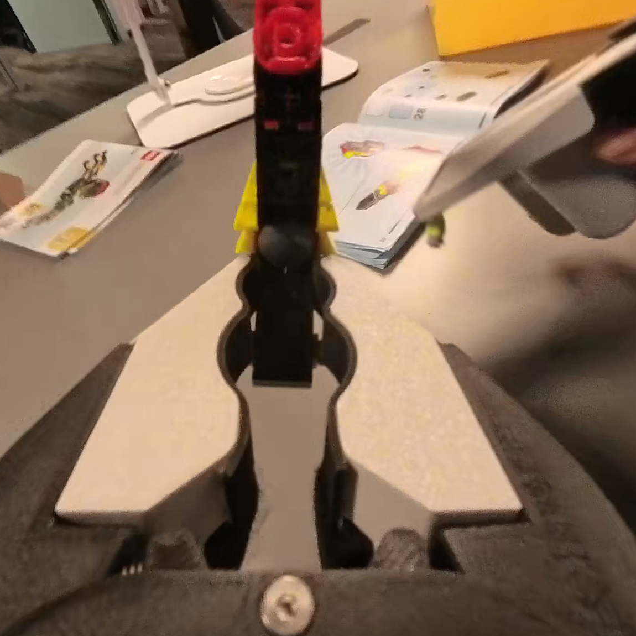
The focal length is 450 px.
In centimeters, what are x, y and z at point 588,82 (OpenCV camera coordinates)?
(8.6, -7.6, 14.7)

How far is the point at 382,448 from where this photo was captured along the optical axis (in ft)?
0.245

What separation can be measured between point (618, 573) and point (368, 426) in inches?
1.47

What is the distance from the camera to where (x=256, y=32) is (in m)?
0.101

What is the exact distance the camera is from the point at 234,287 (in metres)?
0.113

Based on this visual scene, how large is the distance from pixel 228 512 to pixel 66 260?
28.8 centimetres

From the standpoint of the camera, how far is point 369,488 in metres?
0.070

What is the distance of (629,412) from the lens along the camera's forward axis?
0.567 ft

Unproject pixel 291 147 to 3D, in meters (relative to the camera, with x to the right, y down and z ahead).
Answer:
(-0.007, -0.043, 0.110)

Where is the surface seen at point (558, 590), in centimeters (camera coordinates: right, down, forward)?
(2.9, 3.4, 5.9)

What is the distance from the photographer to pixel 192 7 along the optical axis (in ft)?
7.704

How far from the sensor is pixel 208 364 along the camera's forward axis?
8.9 centimetres

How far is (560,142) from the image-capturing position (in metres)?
0.155

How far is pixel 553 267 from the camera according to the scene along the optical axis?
0.225 metres
